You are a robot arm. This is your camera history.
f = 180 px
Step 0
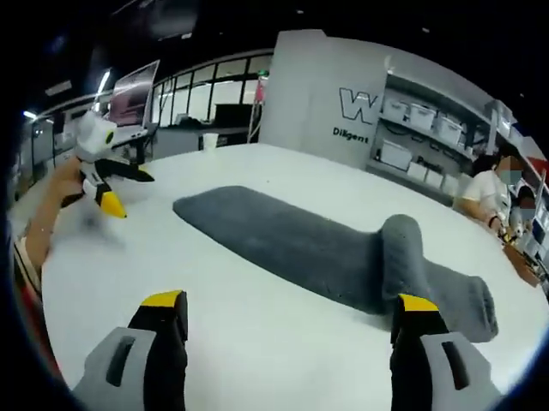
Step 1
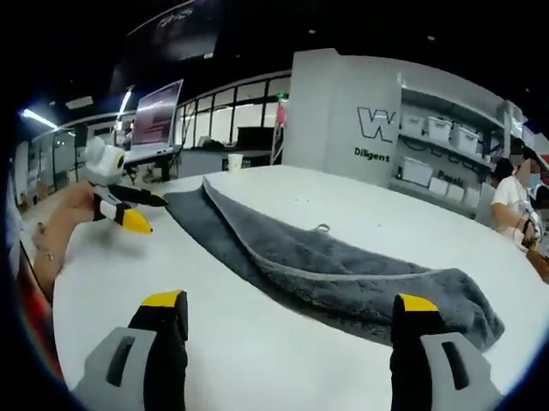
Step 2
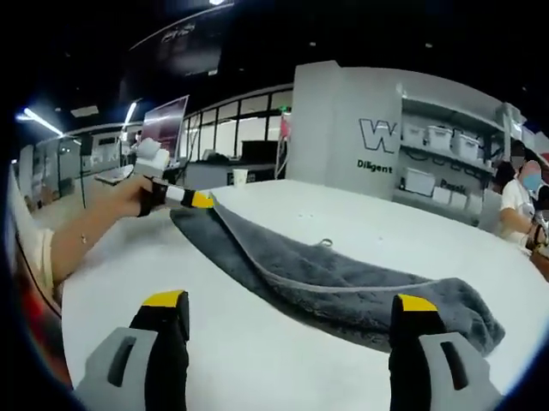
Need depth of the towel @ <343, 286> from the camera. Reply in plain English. Its depth is about 194mm.
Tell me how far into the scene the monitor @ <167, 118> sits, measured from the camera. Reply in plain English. Somewhere near 500mm.
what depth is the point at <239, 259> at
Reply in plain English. It's 272mm away.
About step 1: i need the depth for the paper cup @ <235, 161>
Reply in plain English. 780mm from the camera.
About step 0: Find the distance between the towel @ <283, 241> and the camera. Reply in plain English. Estimated at 276mm.
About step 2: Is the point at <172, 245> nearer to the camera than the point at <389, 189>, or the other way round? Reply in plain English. the point at <172, 245>
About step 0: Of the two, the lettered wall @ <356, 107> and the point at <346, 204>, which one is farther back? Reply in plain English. I think the lettered wall @ <356, 107>.
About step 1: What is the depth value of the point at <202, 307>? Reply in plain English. 157mm from the camera.
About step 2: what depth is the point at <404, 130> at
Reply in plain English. I'd estimate 1610mm.
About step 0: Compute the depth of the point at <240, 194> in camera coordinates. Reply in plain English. The depth is 390mm.
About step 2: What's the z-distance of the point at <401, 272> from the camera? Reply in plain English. Estimated at 261mm.
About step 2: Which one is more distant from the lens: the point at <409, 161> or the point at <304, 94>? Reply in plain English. The point at <304, 94> is the farther one.
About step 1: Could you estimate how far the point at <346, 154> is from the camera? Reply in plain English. Maybe 2457mm.
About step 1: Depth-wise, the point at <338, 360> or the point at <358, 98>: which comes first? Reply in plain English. That would be the point at <338, 360>.
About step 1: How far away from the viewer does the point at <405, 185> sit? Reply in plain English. About 1757mm from the camera.
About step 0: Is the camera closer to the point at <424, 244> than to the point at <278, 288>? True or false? False
